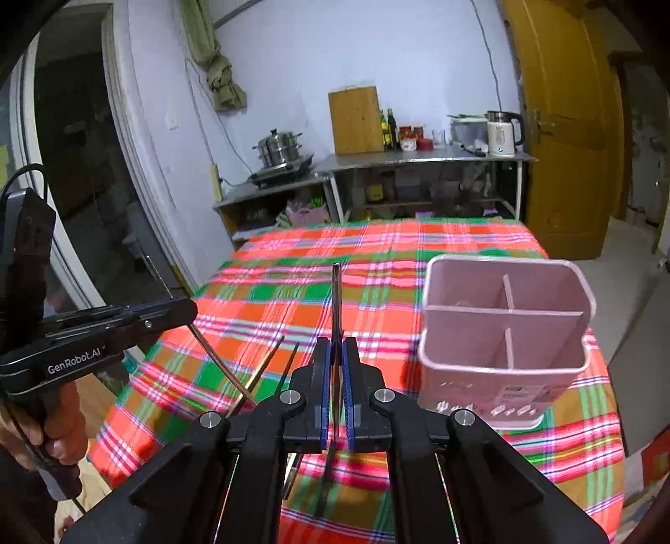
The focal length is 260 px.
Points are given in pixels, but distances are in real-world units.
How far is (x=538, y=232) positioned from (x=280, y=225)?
5.211 ft

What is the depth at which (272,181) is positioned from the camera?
131.3 centimetres

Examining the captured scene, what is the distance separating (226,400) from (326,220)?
1.182 meters

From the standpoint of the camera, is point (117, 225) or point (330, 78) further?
point (117, 225)

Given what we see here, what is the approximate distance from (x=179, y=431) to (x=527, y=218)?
1699mm

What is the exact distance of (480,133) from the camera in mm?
1068

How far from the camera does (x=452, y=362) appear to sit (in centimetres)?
21.2

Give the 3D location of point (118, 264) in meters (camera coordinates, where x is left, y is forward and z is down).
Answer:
(2.524, 2.267, -0.198)

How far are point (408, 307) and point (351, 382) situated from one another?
292 mm

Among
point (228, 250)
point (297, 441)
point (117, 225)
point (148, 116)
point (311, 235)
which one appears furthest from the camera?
point (117, 225)

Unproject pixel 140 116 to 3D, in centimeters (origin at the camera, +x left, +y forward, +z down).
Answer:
(95.6, 81.4, -82.1)

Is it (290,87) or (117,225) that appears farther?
(117,225)

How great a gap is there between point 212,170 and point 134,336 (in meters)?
1.508

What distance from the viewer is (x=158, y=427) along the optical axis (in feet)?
0.866

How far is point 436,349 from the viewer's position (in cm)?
21.0

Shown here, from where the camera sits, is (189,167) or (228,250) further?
(228,250)

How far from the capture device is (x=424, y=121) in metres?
1.287

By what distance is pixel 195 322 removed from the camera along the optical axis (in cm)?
44.6

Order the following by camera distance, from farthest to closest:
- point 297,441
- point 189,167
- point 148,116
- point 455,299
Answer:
point 189,167 → point 148,116 → point 455,299 → point 297,441

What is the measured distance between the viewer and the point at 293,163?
1.293 meters

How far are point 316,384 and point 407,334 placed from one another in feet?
0.861

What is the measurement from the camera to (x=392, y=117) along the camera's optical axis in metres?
1.293

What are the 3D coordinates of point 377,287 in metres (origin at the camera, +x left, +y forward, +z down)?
(-0.071, 0.406, 0.011)
